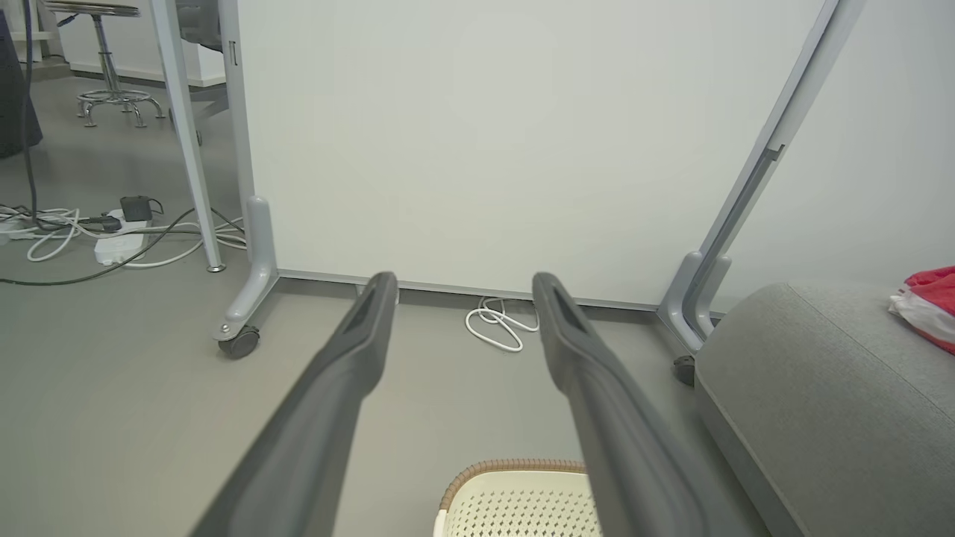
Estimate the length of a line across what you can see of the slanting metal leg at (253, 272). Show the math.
Actual size ≈ 24.5 cm
Endpoints: (237, 335), (269, 212)
Size in pixels = √((269 − 237)² + (335 − 212)²) = 127 px
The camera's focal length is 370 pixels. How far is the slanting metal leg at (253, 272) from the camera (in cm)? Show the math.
Depth = focal length × actual size / size in pixels = 370 × 24.5 / 127 = 71.4 cm
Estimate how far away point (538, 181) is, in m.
0.72
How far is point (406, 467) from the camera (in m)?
0.55
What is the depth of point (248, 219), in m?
0.72
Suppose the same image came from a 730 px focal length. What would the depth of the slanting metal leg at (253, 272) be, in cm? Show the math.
Depth = focal length × actual size / size in pixels = 730 × 24.5 / 127 = 140.8 cm
